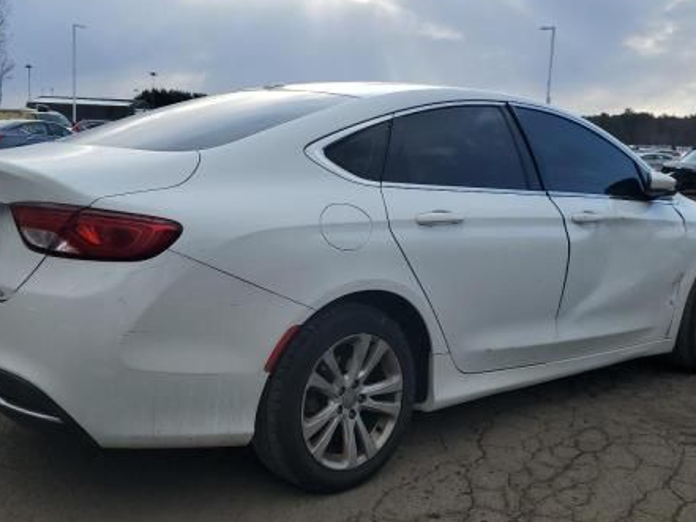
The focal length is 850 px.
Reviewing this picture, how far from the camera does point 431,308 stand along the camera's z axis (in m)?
3.45

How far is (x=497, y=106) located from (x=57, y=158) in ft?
6.78

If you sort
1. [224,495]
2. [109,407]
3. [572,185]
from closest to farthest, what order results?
[109,407] < [224,495] < [572,185]

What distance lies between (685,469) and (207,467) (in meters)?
2.05

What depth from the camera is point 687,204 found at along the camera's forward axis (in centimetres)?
524

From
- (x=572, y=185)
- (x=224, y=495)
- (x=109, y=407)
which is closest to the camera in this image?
(x=109, y=407)

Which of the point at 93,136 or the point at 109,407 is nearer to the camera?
the point at 109,407

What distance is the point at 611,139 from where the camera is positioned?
185 inches

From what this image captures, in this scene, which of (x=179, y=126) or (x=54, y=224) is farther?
(x=179, y=126)

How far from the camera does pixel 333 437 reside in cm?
327

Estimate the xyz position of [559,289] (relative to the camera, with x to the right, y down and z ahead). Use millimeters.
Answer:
(1001, 135, 4061)

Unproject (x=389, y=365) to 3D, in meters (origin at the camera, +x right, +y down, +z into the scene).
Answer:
(0.16, 0.41, 3.36)

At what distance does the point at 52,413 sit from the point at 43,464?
0.85 meters

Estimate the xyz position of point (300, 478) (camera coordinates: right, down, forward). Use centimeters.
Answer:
(-18, 81, 314)

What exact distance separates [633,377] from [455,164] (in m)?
2.15

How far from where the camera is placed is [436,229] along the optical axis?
11.4ft

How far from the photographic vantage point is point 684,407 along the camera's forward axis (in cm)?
456

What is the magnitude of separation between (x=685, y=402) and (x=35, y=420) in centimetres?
343

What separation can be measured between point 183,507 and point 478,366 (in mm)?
1391

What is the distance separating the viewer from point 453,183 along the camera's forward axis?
3693mm

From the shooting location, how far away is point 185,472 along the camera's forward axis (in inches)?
135

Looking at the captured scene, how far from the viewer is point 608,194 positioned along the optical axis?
14.8ft

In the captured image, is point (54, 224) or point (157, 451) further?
point (157, 451)
